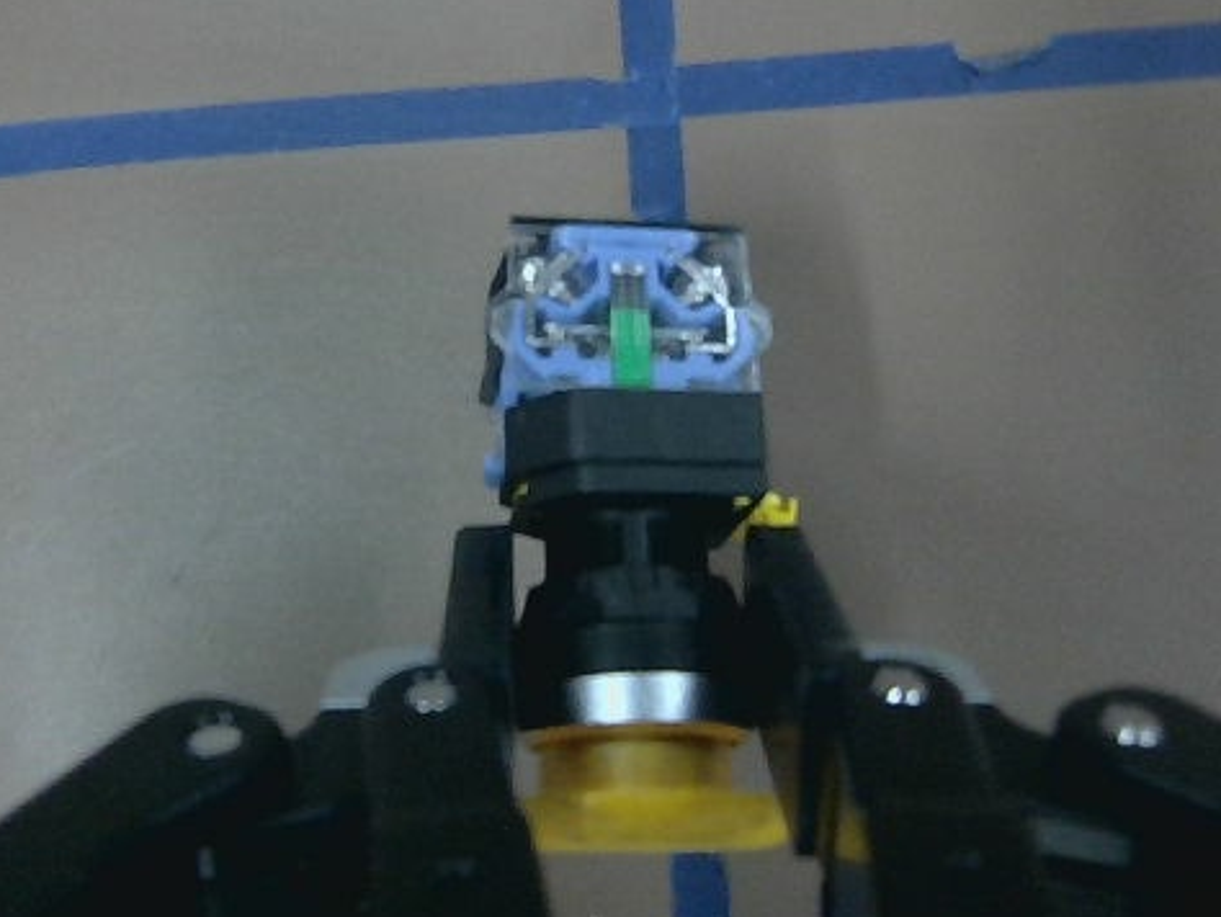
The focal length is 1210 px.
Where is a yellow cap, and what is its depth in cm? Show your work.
Location: (624, 789)
Edges: (655, 725), (655, 851)
Span in the image = 851 - 725 = 126 px
True span ≈ 1.3 cm
Depth = focal length × true span / span in the image = 1210 × 1.3 / 126 = 12.5 cm
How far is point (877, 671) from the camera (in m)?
0.12
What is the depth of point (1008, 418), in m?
0.19
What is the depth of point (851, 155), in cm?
20.3
